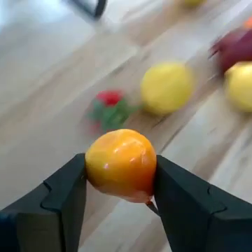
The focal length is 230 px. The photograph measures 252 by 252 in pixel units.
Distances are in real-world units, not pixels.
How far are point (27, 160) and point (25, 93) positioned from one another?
0.197 ft

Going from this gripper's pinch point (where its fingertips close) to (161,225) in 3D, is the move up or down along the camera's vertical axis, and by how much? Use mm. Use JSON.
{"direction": "down", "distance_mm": 50}

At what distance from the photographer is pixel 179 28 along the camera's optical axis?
28.9cm

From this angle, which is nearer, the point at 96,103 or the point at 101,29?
the point at 96,103

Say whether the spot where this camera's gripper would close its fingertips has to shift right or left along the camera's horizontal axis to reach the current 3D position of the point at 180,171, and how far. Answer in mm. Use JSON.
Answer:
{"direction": "right", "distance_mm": 24}

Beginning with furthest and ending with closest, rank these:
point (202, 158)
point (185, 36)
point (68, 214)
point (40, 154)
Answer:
1. point (185, 36)
2. point (202, 158)
3. point (40, 154)
4. point (68, 214)

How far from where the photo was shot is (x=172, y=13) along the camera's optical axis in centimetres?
30.0

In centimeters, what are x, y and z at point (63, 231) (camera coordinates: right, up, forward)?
(-1.8, -3.0, 6.2)

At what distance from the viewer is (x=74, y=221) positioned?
7.6 cm

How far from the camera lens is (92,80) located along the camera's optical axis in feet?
0.703

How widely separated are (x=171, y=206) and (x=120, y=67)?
0.176 meters

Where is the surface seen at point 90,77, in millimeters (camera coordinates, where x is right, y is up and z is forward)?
(-35, 47, 215)

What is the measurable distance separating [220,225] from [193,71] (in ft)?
0.743

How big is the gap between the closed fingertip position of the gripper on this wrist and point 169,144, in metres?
0.103

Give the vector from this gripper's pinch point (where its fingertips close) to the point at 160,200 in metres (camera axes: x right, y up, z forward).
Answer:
(0.017, -0.008, -0.021)

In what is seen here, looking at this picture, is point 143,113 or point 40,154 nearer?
point 40,154

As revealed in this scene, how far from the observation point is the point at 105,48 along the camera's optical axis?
239 mm

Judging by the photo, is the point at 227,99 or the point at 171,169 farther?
the point at 227,99

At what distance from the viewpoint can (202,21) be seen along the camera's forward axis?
0.309 meters

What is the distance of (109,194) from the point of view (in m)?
0.092

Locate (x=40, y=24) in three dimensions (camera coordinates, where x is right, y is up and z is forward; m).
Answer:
(-0.089, 0.107, 0.228)

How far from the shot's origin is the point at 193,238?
0.067 metres

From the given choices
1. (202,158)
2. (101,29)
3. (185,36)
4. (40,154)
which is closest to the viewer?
(40,154)

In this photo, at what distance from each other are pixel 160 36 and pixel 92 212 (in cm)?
21.2

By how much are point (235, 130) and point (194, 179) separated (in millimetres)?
181

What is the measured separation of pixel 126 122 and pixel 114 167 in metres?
0.120

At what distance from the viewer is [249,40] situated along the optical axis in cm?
25.3
